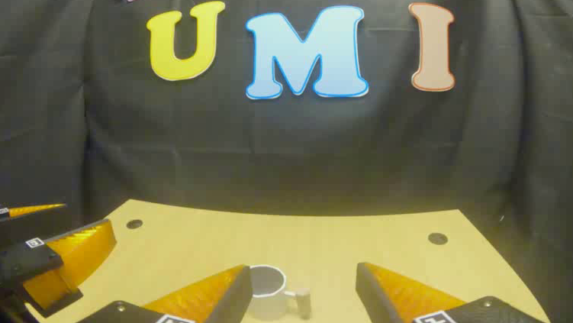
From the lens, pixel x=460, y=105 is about 58 centimeters away.
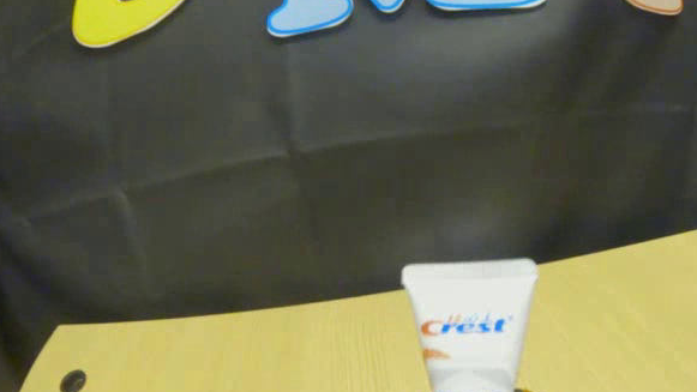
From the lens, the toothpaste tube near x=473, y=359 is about 10 centimeters away.
